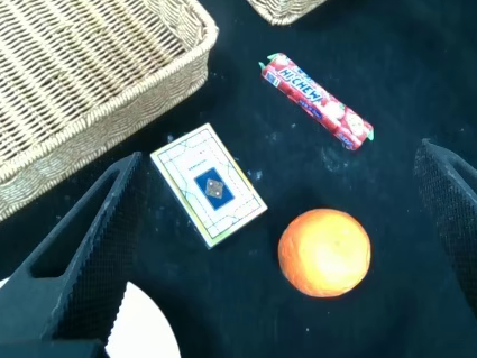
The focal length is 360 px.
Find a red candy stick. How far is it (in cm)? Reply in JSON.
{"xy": [282, 72], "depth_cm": 36.2}
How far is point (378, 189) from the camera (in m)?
0.36
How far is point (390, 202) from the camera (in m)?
0.36
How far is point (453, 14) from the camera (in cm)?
47.4
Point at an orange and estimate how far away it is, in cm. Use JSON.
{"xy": [323, 246], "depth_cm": 26.5}
